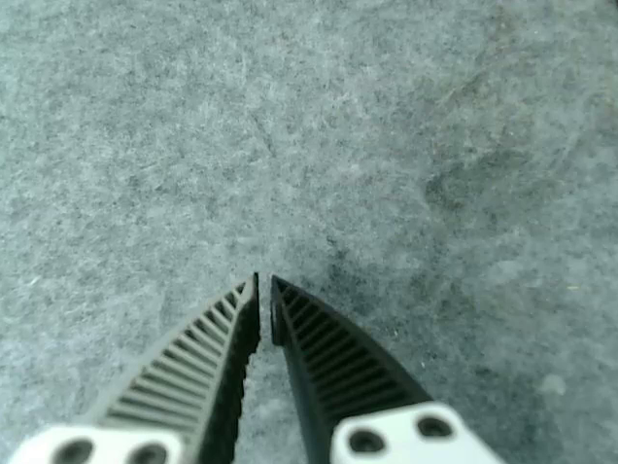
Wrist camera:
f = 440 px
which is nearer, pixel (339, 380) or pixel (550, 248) pixel (339, 380)
